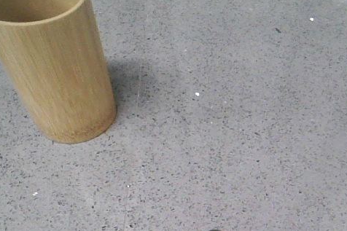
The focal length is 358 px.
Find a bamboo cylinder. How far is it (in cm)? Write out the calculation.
Position in the image: (48, 65)
Endpoints: (8, 73), (102, 50)
Size in the image = sqrt((102 - 8)^2 + (73 - 50)^2) = 97 px
Real size ≈ 7.2 cm
Depth = focal length * real size / size in the image = 358 * 7.2 / 97 = 26.6 cm
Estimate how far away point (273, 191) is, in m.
0.322
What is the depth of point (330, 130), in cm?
36.4
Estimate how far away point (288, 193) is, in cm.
32.1
